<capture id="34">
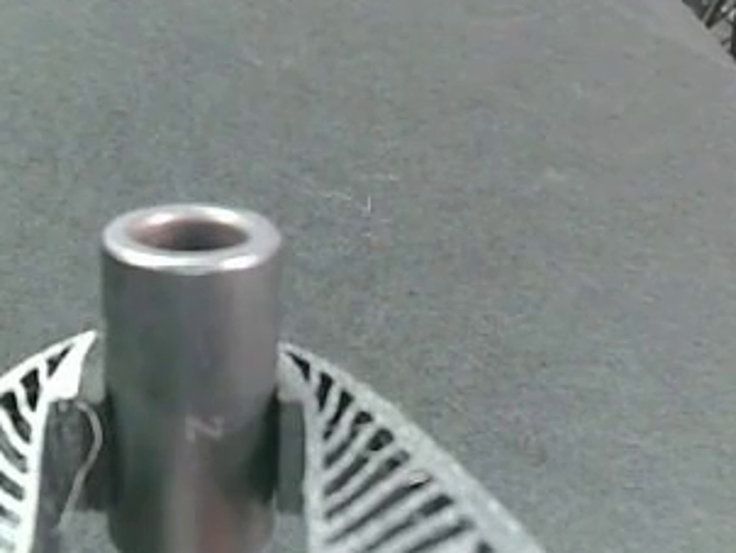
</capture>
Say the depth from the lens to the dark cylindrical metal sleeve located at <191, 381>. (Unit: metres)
approximately 0.115 m

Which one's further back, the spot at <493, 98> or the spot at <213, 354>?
the spot at <493, 98>

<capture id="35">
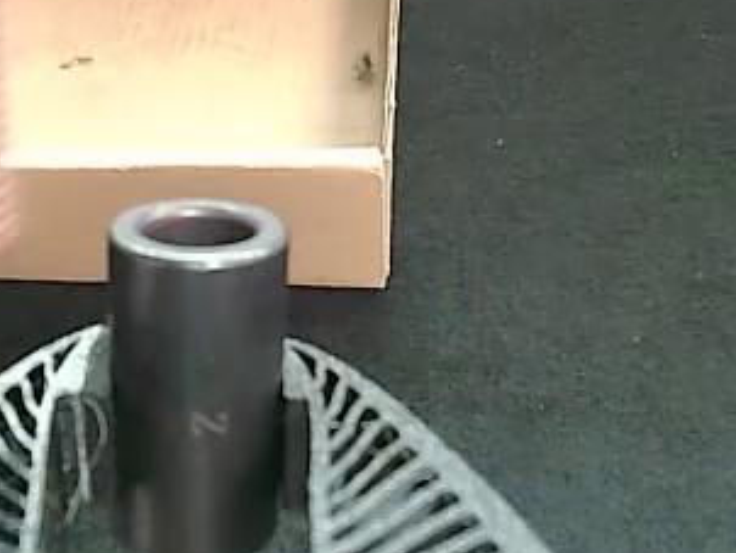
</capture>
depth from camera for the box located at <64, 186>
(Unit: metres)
approximately 0.245 m

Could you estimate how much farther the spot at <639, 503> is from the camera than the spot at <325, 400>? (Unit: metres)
approximately 0.112 m

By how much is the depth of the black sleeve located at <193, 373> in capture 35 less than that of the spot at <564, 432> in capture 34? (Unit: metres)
0.201 m

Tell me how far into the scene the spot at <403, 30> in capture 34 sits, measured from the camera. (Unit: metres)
approximately 0.425 m

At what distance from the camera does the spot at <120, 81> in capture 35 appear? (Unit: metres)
approximately 0.329 m

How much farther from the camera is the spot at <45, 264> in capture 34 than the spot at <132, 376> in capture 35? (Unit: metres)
0.187 m

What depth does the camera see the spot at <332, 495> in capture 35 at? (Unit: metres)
approximately 0.107 m

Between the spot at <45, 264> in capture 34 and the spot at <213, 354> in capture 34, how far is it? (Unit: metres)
approximately 0.204 m

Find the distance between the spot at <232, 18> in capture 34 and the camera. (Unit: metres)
approximately 0.403 m

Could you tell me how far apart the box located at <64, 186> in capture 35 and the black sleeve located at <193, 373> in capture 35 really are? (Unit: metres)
approximately 0.144 m

